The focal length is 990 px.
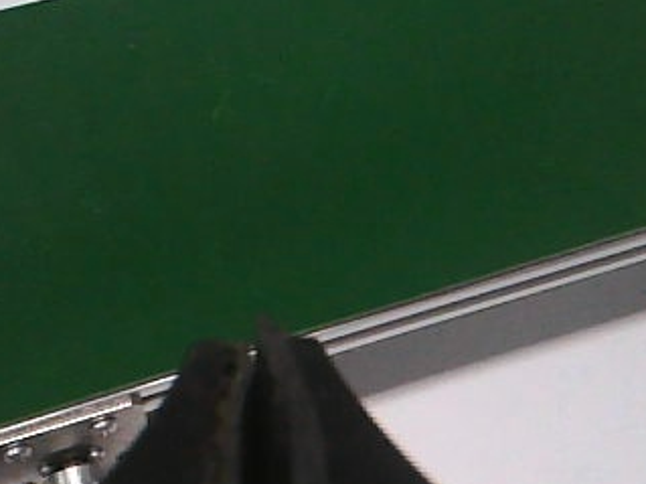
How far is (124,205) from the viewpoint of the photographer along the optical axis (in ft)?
1.007

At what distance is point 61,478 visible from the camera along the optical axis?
11.55 inches

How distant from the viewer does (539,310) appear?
36.7 centimetres

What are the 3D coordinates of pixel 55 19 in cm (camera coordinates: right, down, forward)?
(-9.4, -7.8, 34.0)

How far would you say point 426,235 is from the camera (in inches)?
12.05

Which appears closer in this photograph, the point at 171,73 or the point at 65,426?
the point at 65,426

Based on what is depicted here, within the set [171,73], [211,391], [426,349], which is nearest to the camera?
[211,391]

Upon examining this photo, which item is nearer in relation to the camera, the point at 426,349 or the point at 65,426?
the point at 65,426

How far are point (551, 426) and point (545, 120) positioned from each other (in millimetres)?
106

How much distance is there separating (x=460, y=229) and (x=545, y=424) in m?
0.088

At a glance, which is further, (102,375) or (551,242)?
(551,242)

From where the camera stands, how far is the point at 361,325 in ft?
0.969

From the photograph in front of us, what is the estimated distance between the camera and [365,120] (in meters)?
0.325

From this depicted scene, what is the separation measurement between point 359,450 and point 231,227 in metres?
0.217

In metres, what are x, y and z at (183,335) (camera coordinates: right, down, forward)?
(-0.041, 0.027, 0.288)

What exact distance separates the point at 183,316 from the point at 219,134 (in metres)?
0.065

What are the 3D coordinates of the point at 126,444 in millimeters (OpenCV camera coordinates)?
(-58, 60, 296)

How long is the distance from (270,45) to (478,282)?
10.8 cm

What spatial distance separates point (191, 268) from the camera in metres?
0.298

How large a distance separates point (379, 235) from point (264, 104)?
0.061m

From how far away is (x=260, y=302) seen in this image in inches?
11.56

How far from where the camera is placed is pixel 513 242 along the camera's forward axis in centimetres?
30.6

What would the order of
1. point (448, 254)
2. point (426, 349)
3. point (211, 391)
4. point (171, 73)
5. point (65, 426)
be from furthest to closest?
point (426, 349) → point (171, 73) → point (448, 254) → point (65, 426) → point (211, 391)
